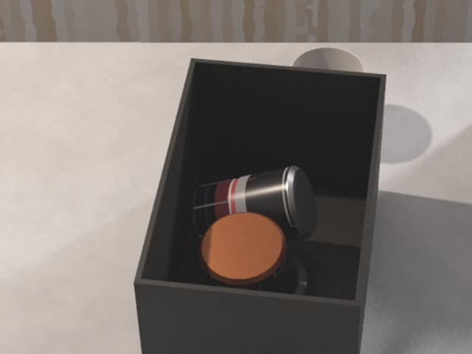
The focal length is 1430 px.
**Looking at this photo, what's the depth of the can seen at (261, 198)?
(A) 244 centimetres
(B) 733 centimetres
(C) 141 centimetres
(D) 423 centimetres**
(C)

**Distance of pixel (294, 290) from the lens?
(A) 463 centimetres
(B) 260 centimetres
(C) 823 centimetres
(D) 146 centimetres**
(D)

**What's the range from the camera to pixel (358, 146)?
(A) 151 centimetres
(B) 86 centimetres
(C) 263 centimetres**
(A)

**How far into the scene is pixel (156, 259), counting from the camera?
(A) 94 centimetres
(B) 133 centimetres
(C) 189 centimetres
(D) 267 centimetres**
(B)

